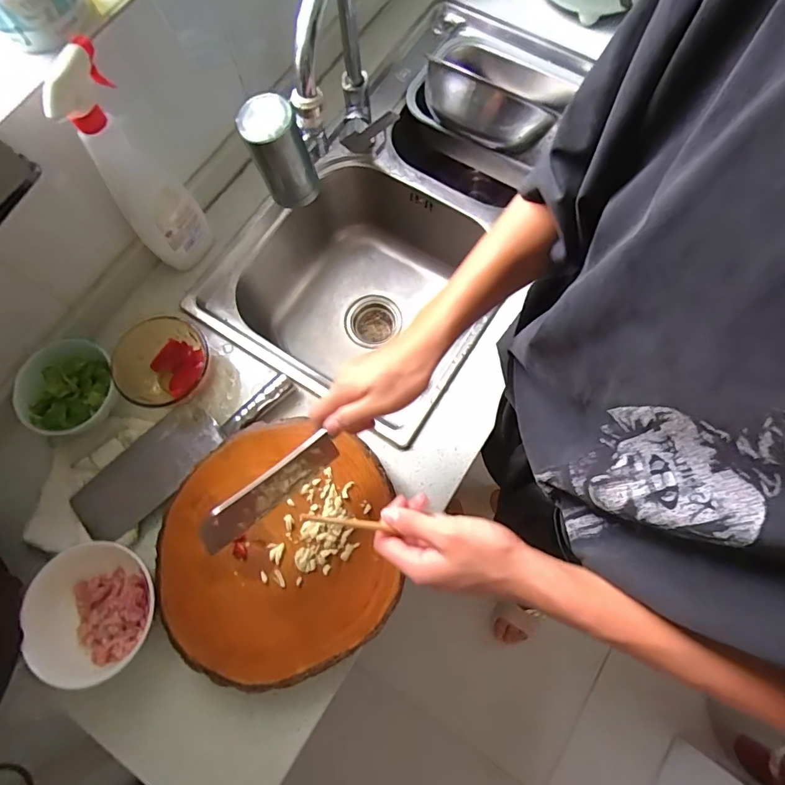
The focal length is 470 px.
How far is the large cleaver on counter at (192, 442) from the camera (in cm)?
63.2
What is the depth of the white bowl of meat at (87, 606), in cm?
55.6
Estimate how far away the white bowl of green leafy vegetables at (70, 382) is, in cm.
63.6
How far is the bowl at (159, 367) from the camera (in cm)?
64.0
